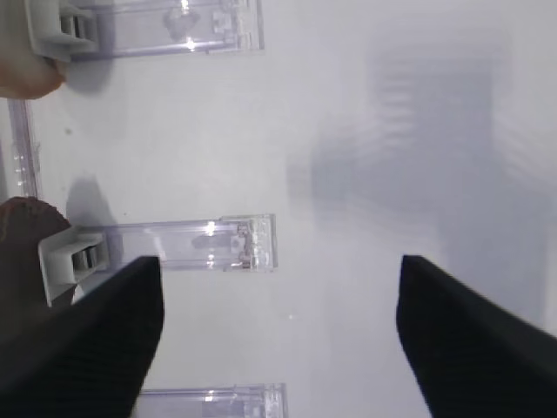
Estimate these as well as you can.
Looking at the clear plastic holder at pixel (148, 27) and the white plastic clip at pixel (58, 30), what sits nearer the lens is the white plastic clip.
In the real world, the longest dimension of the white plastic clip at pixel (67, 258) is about 2.0 inches.
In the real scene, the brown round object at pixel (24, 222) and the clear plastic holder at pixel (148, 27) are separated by 5.6 inches, point to point.
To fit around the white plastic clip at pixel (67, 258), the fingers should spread 1.3 inches.
